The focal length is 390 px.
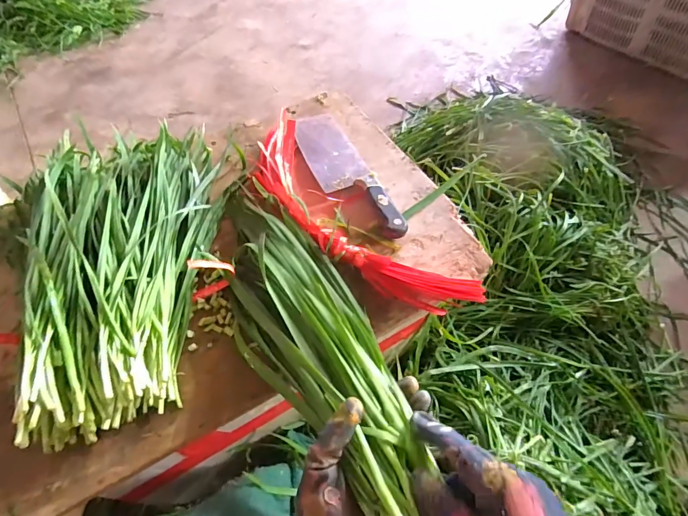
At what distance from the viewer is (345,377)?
34.0cm

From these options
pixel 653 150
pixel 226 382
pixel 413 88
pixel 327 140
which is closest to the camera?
pixel 226 382

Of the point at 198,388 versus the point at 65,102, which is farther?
the point at 65,102

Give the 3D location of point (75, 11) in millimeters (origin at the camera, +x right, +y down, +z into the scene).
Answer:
(-1137, -1044, 1648)

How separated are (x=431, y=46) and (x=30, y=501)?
5.133 feet

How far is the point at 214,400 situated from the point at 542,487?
30.2 centimetres

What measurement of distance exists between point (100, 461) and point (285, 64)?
4.534ft

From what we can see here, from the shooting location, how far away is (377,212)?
0.509 metres

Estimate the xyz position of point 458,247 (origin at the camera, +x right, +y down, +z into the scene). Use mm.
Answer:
(143, -13, 487)

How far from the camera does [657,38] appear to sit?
1.267 m

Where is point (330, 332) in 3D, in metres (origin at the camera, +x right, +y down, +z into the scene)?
(-0.013, 0.070, 0.367)

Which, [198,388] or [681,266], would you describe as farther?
[681,266]

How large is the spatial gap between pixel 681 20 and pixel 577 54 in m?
0.296

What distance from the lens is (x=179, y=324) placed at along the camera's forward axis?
0.434m

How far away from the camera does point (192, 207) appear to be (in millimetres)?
515

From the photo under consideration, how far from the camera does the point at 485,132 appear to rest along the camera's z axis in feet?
2.855

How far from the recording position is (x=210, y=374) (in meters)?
0.417

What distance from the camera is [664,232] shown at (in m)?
0.941

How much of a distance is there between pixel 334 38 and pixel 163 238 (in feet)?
4.525

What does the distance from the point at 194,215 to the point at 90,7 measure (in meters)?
1.805

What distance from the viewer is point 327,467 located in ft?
0.949

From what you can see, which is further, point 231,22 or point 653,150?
point 231,22

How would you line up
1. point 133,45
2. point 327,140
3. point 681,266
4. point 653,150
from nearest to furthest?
1. point 327,140
2. point 681,266
3. point 653,150
4. point 133,45
